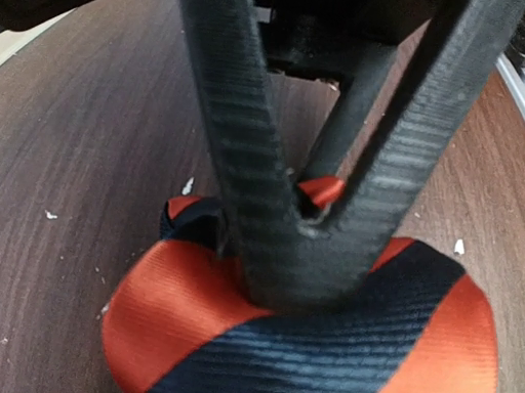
| the fabric at x=412, y=339 lateral displacement from the fingertips | right by 1.8 centimetres |
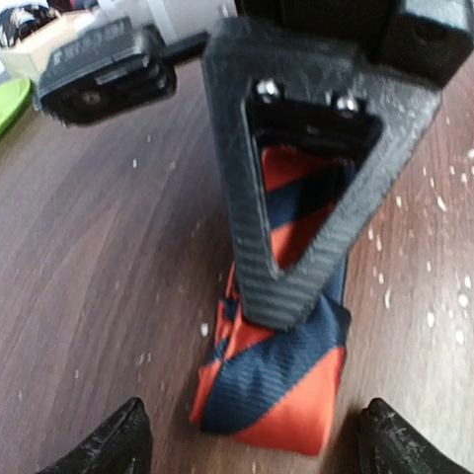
| the fabric at x=269, y=382 lateral displacement from the fingertips | right by 0.3 centimetres |
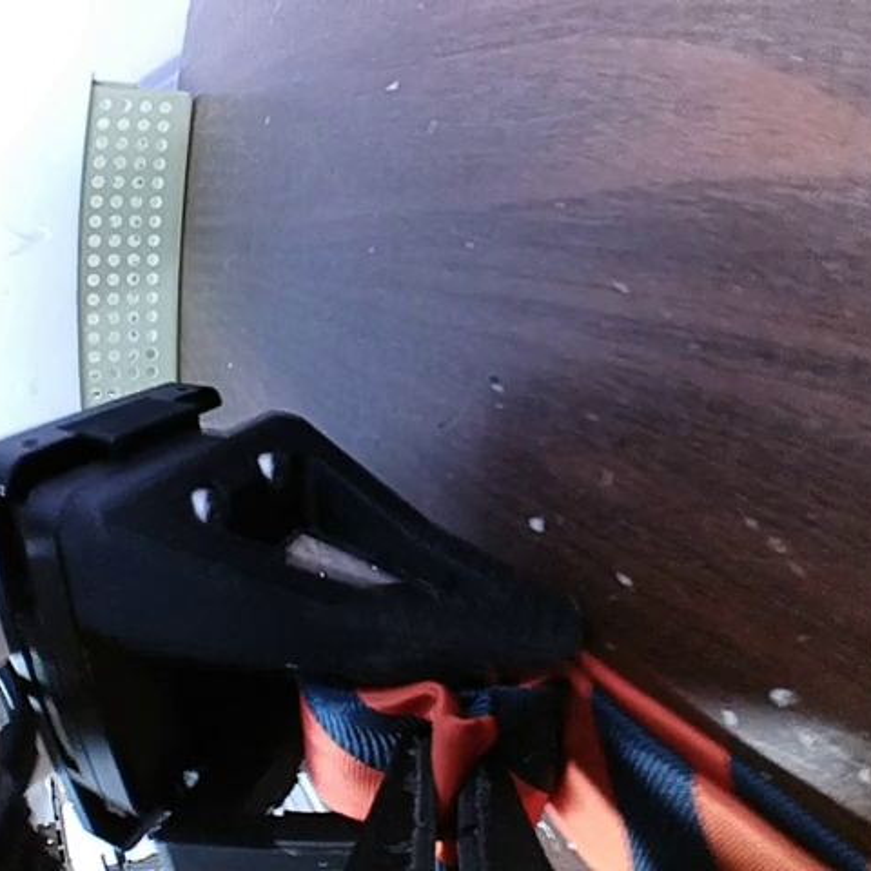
| the fabric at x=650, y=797 lateral displacement from the fingertips | right by 3.1 centimetres |
